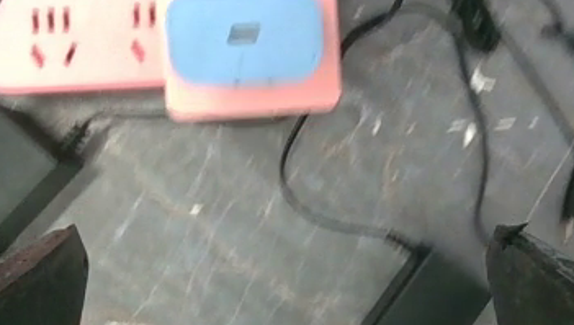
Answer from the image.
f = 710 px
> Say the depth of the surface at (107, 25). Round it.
29 cm
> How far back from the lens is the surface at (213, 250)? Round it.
32 cm
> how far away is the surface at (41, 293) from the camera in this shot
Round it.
12 cm
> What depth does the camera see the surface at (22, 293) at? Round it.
11 cm
